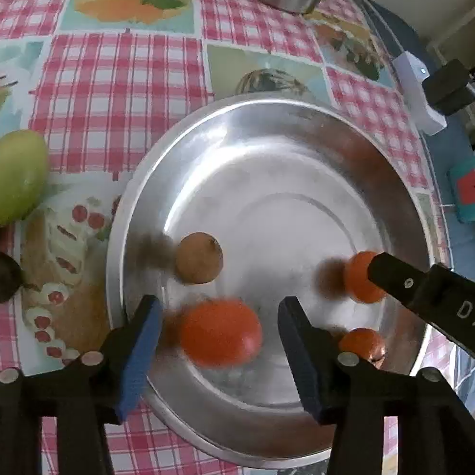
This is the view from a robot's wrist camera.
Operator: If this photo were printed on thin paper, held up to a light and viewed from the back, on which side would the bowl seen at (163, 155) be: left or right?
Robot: right
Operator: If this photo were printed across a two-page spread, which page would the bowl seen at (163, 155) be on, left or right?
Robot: left
